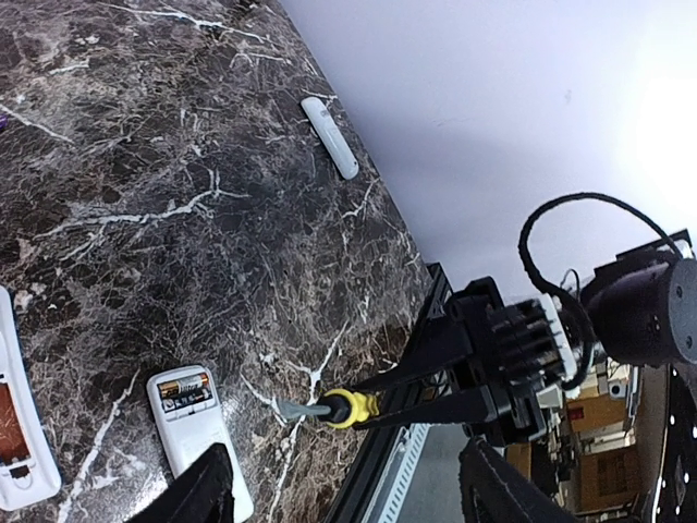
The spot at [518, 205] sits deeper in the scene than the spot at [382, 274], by 99 millimeters.
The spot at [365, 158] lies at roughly 661 millimeters from the camera.
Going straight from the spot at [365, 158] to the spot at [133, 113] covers 443 millimeters.
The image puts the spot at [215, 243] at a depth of 336 millimeters.
